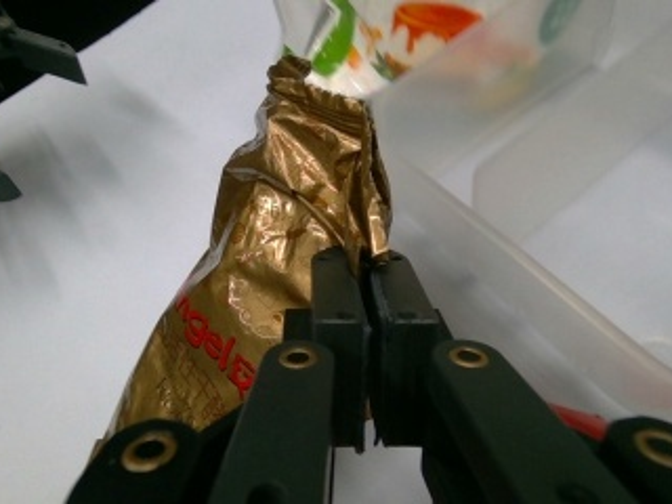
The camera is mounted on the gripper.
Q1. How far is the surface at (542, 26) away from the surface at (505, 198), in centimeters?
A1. 8.6 cm

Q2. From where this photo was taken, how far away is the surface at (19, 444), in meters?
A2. 0.201 m

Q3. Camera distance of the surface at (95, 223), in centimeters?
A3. 27.1 cm

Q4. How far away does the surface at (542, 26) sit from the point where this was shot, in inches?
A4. 7.5 in

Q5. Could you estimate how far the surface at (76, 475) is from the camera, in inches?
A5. 7.3 in

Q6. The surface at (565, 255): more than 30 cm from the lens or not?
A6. no

